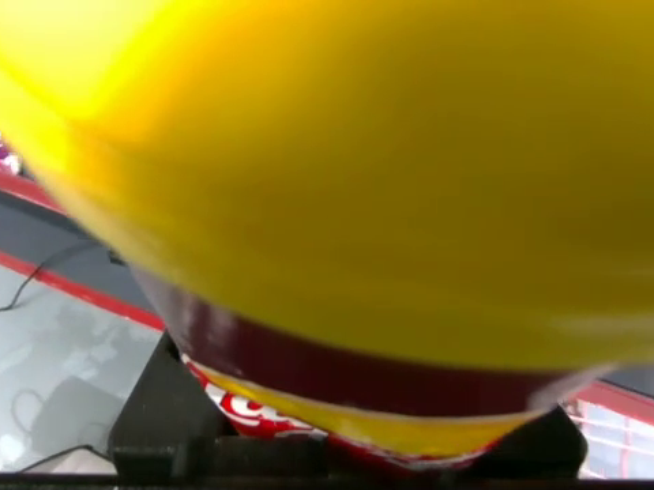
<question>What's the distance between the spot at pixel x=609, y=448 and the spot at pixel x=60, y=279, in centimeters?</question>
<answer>139.4</answer>
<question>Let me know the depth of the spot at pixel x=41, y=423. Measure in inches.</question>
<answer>42.2</answer>
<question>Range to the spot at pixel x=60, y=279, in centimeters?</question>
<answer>112.7</answer>
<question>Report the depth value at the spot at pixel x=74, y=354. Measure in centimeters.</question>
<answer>114.8</answer>
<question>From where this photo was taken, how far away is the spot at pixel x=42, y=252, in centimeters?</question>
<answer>115.0</answer>
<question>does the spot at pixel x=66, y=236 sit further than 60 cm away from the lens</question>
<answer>Yes</answer>
